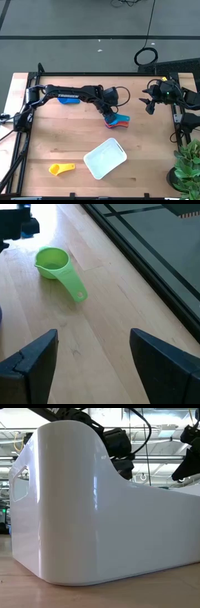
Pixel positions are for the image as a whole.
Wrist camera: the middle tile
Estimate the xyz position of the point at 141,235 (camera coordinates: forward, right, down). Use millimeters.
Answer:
(2070, 456, -761)

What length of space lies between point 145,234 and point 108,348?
2.051 metres

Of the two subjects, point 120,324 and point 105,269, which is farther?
point 105,269

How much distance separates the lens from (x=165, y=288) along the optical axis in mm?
368

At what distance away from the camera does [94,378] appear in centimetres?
25.4

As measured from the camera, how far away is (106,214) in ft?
7.251

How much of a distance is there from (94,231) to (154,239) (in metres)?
1.795

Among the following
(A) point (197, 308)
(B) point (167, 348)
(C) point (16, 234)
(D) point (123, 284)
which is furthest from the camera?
(A) point (197, 308)

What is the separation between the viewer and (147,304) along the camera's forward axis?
35.2cm

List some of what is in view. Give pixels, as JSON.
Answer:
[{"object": "green cup", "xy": [55, 267]}]

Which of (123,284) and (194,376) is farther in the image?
(123,284)

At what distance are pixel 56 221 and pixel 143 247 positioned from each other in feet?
5.378

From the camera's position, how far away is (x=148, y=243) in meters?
2.003

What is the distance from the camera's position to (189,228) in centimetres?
235.4

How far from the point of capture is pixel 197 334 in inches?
12.93

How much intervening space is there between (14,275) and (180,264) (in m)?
1.870

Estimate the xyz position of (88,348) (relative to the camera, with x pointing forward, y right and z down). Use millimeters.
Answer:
(278, -18, 69)

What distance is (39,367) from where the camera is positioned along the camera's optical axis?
66 millimetres
